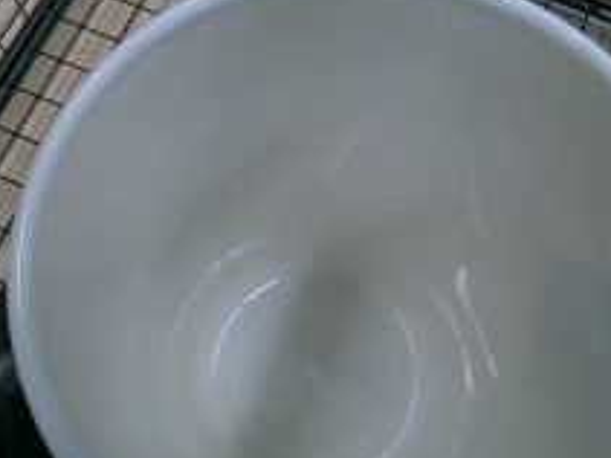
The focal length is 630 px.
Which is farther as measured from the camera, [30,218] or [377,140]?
[377,140]

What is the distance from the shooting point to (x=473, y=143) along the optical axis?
8.5cm

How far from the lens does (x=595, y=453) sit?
69mm

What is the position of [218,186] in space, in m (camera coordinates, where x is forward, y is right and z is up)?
(0.092, -0.013, 0.006)

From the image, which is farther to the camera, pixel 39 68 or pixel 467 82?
pixel 39 68

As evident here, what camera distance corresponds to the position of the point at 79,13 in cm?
19.3

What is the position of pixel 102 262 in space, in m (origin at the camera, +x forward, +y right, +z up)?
(0.074, -0.024, -0.004)

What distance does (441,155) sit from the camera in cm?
9.0

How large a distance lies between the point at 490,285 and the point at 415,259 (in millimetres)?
13

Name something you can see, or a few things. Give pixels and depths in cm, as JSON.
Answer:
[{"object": "round white ceramic mug", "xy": [360, 265], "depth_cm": 11.0}]

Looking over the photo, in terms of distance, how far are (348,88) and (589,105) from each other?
0.096 feet

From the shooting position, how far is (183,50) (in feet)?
0.231

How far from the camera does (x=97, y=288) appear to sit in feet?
0.240

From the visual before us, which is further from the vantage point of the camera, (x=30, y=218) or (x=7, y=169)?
(x=7, y=169)

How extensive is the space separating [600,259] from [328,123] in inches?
1.54

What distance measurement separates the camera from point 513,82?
0.075 metres

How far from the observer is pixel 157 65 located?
7.0cm

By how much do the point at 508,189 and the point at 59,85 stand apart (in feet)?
0.484
